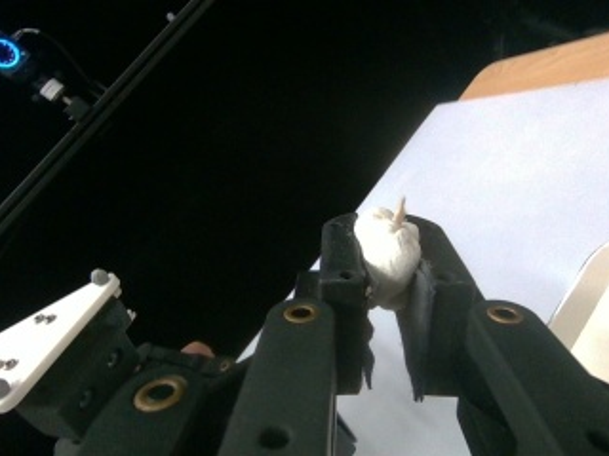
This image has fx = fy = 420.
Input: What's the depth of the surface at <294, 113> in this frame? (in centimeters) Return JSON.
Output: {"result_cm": 103.2}
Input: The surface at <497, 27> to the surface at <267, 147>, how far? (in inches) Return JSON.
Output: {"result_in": 33.9}
